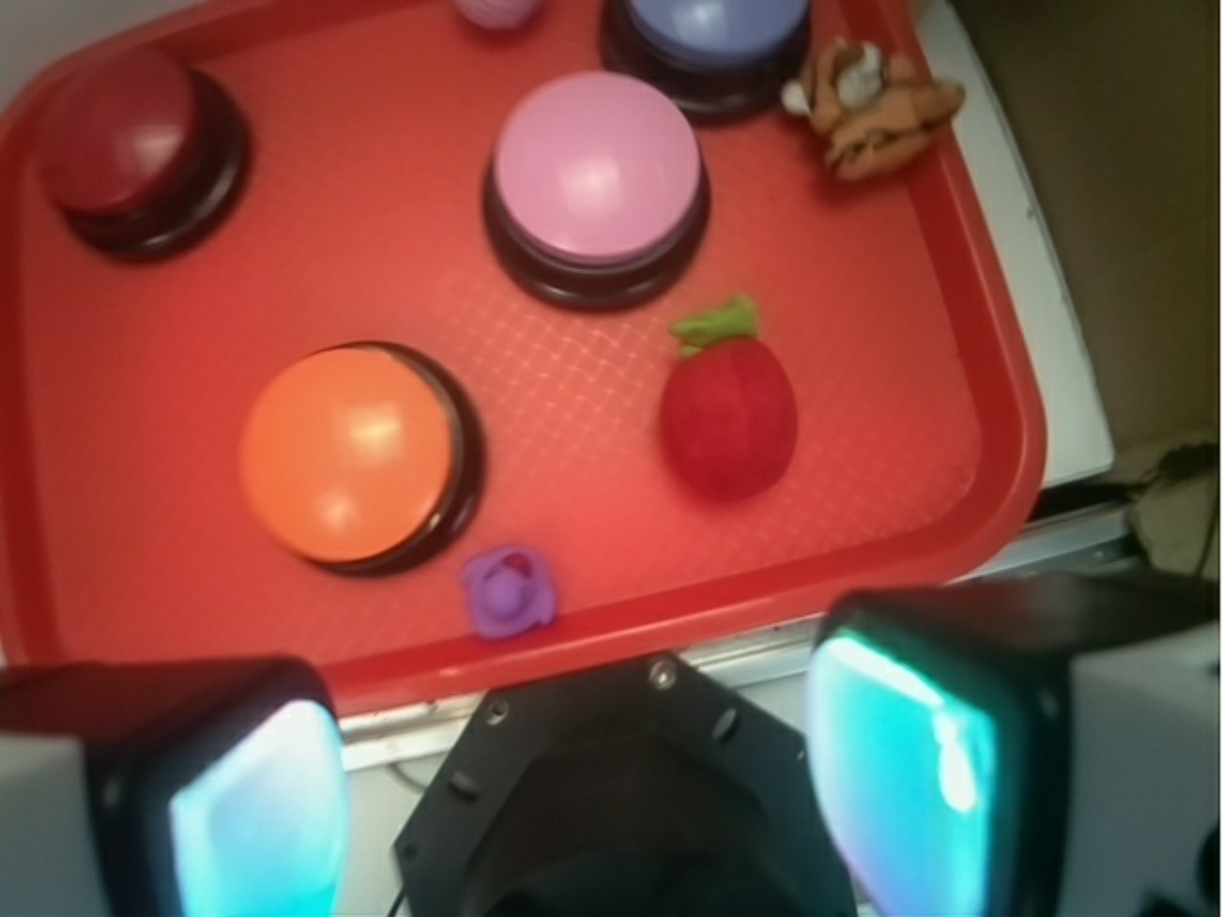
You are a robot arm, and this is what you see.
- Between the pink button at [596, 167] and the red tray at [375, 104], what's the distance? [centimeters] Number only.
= 11.2
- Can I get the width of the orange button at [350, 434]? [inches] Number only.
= 2.9
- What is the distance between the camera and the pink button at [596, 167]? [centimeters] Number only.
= 22.0
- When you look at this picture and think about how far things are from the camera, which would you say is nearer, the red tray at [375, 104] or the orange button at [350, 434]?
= orange button
